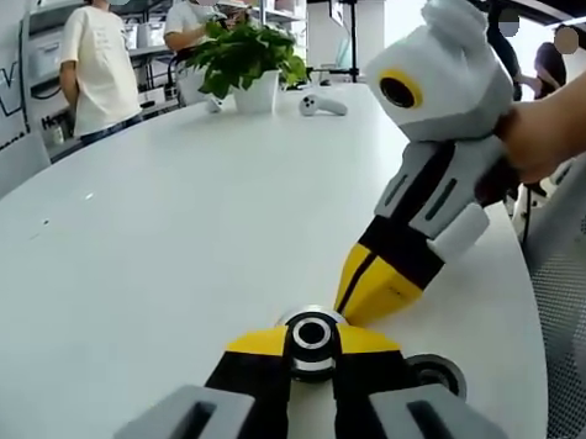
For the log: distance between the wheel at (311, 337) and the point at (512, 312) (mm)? About 144 millimetres, straight-line.
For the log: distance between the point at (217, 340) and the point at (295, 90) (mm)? About 1346 millimetres, straight-line.
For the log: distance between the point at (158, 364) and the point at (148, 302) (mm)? About 55 millimetres, straight-line.
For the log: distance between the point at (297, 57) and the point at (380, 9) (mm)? About 5379 millimetres, straight-line.
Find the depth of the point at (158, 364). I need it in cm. Somewhere near 12.6 centimetres.
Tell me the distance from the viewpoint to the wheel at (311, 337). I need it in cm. That's 12.7 centimetres.
